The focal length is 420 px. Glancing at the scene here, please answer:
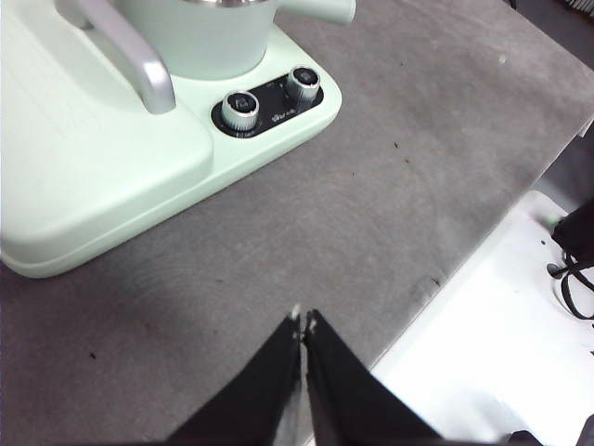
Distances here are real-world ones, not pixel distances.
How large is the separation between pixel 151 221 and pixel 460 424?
315 millimetres

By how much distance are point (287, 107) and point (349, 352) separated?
357 mm

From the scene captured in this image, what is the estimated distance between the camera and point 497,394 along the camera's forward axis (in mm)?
396

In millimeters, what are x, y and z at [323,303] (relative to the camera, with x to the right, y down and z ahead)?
(18, 73, 386)

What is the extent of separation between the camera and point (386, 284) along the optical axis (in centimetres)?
41.4

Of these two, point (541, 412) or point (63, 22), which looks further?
point (541, 412)

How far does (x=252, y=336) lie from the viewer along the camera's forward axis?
0.352 m

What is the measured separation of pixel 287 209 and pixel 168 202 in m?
0.133

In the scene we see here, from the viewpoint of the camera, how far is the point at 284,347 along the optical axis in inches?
3.83

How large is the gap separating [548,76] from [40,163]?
76.6 centimetres

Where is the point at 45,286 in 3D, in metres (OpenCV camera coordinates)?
(-0.199, 0.049, 0.327)

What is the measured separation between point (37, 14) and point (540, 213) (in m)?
0.594

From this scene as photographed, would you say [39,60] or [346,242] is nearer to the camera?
[39,60]

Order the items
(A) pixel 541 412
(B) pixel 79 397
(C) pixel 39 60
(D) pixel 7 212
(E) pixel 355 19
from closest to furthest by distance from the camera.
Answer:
(D) pixel 7 212
(B) pixel 79 397
(C) pixel 39 60
(A) pixel 541 412
(E) pixel 355 19

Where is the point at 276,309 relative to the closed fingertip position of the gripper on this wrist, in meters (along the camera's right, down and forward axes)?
(-0.025, 0.046, 0.247)

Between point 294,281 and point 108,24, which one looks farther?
point 294,281

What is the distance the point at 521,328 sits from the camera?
1.461 ft

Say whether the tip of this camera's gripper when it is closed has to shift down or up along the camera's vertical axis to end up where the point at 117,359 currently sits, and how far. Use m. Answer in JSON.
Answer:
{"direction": "down", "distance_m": 0.071}

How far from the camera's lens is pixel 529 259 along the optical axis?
1.653ft

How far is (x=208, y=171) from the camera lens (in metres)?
0.343

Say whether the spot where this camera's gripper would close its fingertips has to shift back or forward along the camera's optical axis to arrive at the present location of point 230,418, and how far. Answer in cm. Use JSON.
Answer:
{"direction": "back", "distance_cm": 5.1}

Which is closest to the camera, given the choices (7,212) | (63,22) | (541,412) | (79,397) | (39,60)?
(7,212)

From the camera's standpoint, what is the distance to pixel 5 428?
0.275 metres

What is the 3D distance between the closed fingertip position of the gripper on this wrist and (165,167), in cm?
22.2

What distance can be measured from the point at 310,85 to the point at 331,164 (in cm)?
9.3

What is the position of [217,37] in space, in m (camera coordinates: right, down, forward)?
(-0.076, -0.163, 0.372)

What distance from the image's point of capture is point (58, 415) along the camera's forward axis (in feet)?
0.942
